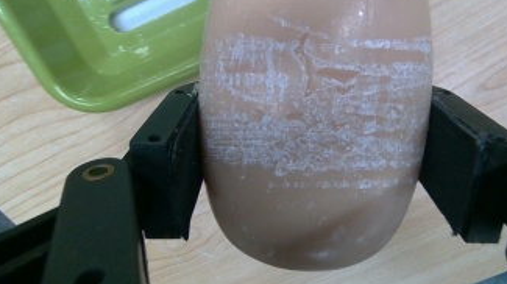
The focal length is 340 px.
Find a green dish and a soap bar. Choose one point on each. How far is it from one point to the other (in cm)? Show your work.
Green dish: at (106, 56), depth ≈ 15.0 cm
Soap bar: at (315, 67), depth ≈ 6.5 cm
Offset across the image ≈ 8.3 cm
Depth offset = 15.0 - 6.5 = 8.5 cm
Distance = sqrt(offset across the image^2 + depth offset^2) = sqrt(8.3^2 + 8.5^2) = 11.9 cm
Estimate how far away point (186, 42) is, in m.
0.146
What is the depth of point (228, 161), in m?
0.073
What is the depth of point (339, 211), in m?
0.073
